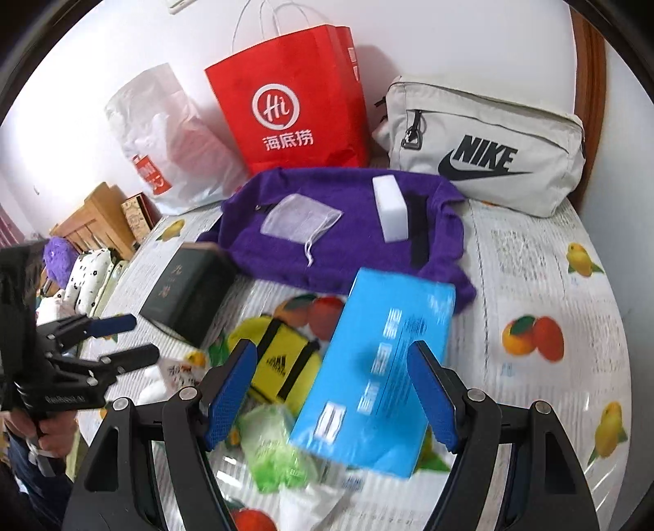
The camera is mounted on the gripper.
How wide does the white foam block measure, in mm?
That'd be about 33 millimeters.
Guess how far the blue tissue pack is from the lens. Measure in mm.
Approximately 145 millimeters.
